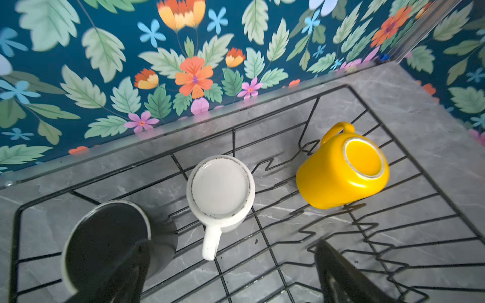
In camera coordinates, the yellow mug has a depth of 0.196 m.
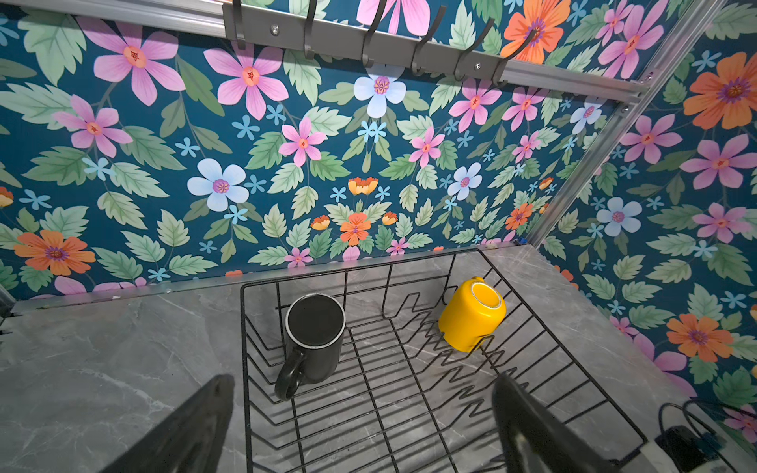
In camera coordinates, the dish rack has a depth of 0.399 m.
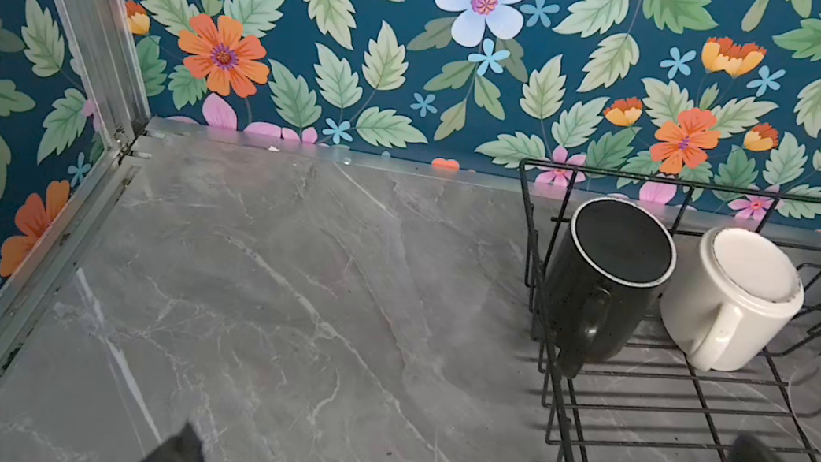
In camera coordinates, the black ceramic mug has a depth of 0.374 m.
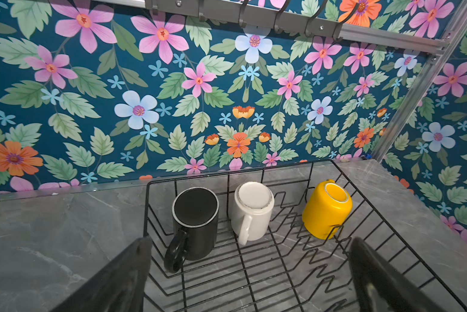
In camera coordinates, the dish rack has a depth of 0.405 m.
